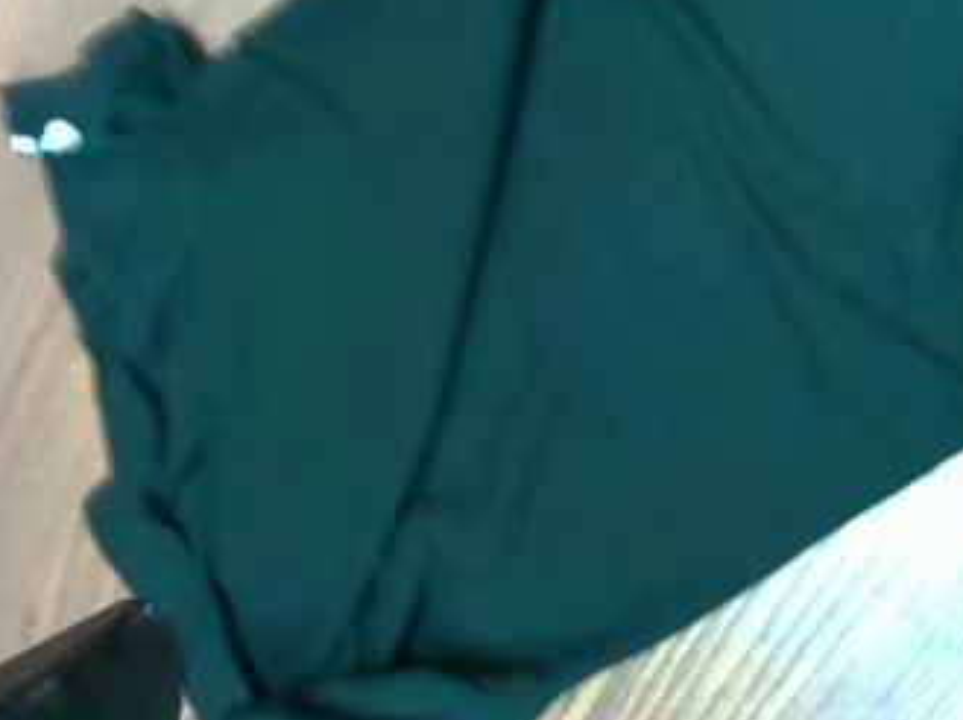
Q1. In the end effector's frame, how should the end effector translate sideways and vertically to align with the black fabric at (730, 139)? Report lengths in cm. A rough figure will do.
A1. 4 cm right / 3 cm down

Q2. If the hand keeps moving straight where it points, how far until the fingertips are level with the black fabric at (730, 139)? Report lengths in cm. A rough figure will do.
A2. approximately 32 cm

